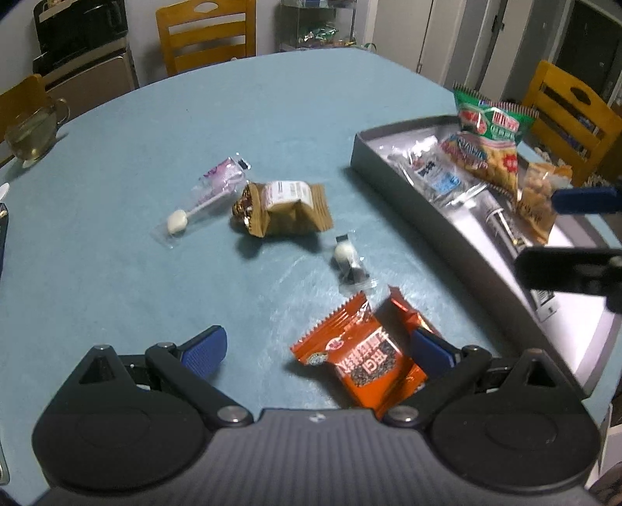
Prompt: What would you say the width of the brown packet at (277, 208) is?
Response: 4.3 centimetres

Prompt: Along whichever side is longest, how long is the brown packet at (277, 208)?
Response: 7.6 centimetres

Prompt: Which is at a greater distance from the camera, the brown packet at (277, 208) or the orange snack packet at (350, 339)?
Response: the brown packet

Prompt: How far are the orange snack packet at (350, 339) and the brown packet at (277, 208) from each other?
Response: 10.8 centimetres

